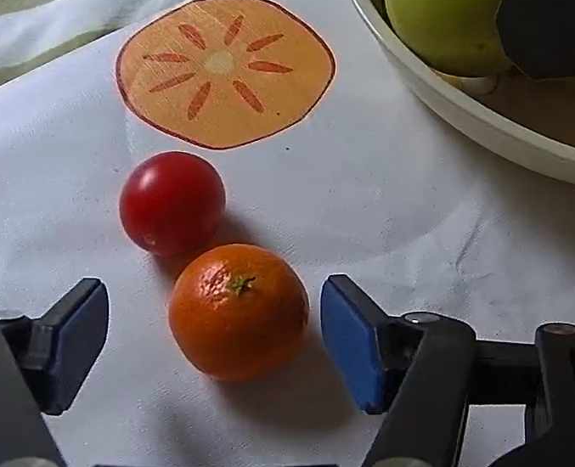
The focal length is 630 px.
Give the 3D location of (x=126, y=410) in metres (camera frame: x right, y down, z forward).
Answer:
(-0.044, 0.051, 0.169)

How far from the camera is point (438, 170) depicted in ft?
0.70

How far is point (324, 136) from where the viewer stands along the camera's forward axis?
0.726 feet

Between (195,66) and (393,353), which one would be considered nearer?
(393,353)

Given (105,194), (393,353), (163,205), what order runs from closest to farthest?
(393,353)
(163,205)
(105,194)

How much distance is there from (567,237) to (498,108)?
0.05 metres

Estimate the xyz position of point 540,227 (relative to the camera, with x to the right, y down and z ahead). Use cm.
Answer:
(8.6, 0.0, 20.4)

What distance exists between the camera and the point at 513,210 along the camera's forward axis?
20.7cm

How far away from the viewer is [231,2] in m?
0.26

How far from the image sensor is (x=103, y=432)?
0.542 ft

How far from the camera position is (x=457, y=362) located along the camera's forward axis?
0.307ft

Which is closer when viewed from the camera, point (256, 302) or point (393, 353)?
point (393, 353)

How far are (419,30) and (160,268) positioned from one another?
10.9cm

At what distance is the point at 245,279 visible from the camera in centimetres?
15.8

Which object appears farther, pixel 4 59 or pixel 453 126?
pixel 4 59

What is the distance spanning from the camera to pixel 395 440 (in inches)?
2.94

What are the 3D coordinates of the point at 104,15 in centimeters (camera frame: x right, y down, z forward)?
(-15.9, -18.8, 51.3)

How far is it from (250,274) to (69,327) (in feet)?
0.18

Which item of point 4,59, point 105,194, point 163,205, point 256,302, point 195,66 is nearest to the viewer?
point 256,302

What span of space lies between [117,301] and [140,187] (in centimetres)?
3.6

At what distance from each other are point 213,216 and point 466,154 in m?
0.09

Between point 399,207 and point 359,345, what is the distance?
0.10 metres

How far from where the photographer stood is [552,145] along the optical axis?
0.18 m
